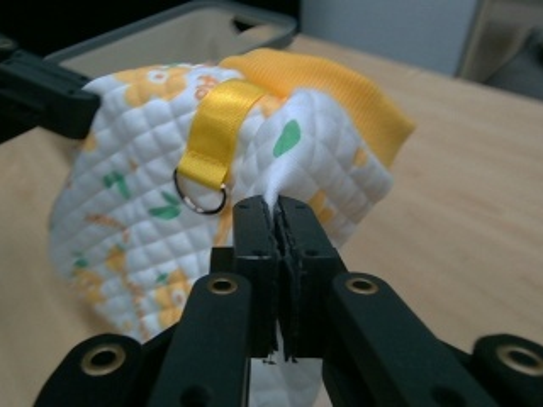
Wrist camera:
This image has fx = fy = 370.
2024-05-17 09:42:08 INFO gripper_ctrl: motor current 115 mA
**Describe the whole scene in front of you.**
Your black gripper is in the foreground, pinching a quilted white cloth item that has a yellow and green print, a yellow strap with a ring and a ribbed yellow edge. Beneath it is a light wood-look surface. A pale, open container with a grey rim sits behind it, and another black device reaches in from the left.

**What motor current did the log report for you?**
115 mA

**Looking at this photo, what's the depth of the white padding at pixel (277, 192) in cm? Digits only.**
11.3

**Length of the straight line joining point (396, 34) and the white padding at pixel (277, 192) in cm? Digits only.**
147.8

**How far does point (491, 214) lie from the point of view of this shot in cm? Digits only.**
31.9

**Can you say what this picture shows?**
It shows black gripper jaws holding a quilted white fabric item with a yellow and green print above a light wood-look surface.

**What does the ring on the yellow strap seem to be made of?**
It seems to be made of metal.

